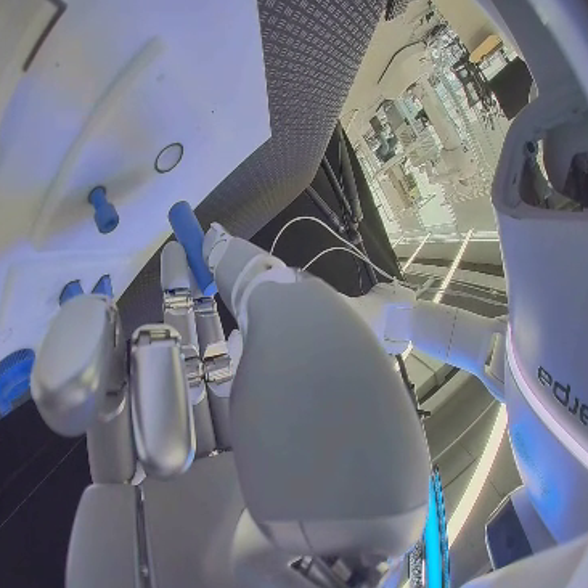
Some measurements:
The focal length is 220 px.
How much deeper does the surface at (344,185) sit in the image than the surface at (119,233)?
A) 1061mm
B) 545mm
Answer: B
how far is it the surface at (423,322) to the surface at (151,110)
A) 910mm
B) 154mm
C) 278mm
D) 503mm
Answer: D
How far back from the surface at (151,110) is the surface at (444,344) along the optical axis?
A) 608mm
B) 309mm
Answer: B
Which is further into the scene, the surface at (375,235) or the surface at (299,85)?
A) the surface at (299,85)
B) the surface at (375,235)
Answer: B
